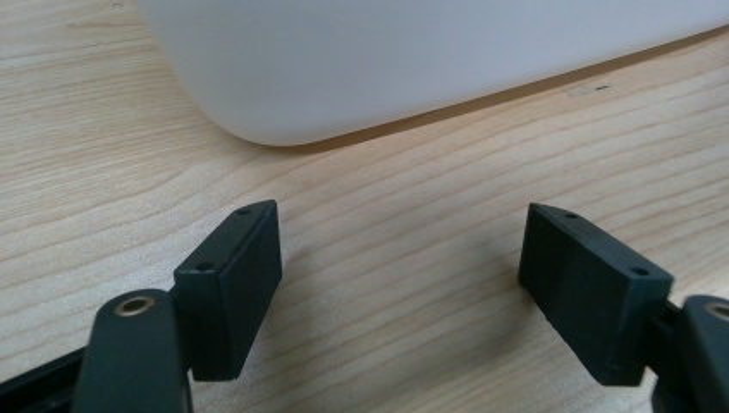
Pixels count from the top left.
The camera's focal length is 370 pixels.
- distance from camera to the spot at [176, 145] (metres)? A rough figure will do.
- ~0.13 m
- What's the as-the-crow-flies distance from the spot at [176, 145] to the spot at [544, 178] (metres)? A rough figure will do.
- ~0.12 m
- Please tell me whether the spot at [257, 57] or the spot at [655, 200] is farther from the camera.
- The spot at [655, 200]
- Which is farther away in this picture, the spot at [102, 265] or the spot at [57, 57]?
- The spot at [57, 57]
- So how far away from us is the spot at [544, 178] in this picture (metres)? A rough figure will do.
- ~0.12 m
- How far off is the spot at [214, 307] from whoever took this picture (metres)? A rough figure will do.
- ~0.06 m
